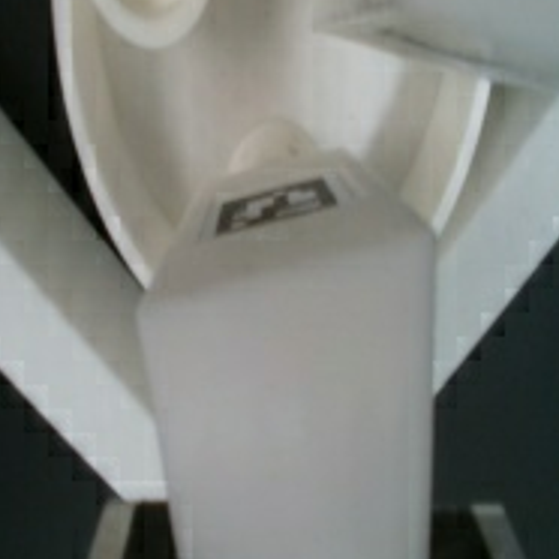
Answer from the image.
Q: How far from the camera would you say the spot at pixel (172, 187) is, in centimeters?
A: approximately 13.8 cm
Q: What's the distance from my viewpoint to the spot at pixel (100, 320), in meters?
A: approximately 0.140 m
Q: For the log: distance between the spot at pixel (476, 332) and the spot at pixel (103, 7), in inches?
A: approximately 4.2 in
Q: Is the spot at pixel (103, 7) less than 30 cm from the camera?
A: yes
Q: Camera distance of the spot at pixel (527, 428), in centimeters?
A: approximately 18.8 cm
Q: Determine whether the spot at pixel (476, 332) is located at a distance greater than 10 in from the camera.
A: no
